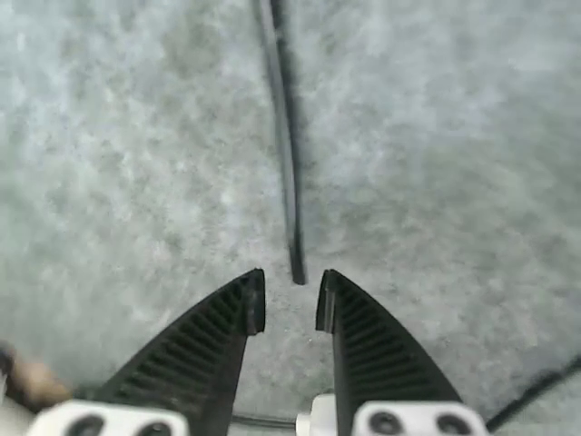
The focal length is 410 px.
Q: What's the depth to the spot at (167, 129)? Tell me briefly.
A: Around 4.8 inches.
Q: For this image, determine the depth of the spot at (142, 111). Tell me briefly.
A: Maybe 4.8 inches.
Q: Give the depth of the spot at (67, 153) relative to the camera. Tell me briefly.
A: I'd say 5.3 inches.
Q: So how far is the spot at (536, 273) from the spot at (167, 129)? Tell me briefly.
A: I get 4.8 inches.
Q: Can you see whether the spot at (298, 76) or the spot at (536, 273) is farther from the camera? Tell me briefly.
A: I'd go with the spot at (536, 273).
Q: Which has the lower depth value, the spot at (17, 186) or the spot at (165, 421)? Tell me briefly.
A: The spot at (165, 421) is the nearer one.
